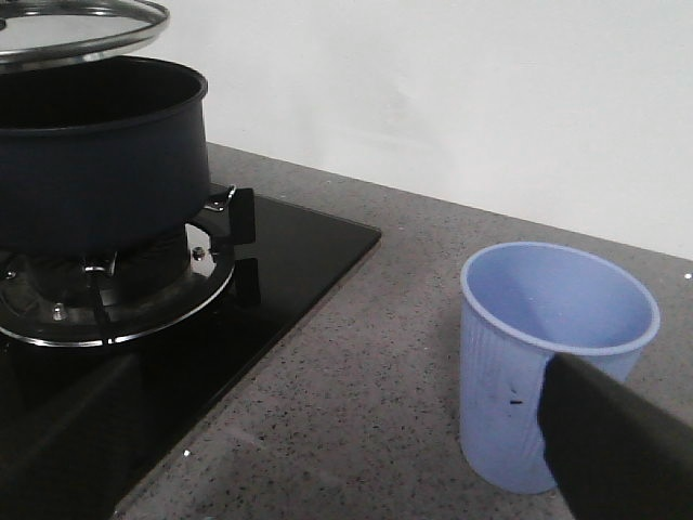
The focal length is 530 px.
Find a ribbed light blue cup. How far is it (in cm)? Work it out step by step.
Pixel: (539, 300)
Opposite edges: (461, 446), (590, 253)
Apparent size = √((590 − 461)² + (446 − 253)²) = 232 px
Physical size ≈ 11.9 cm
Depth = focal length × physical size ÷ apparent size = 530 × 11.9 ÷ 232 = 27.2 cm
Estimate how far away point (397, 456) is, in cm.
28.8
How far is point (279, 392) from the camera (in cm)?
32.5
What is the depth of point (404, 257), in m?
0.465
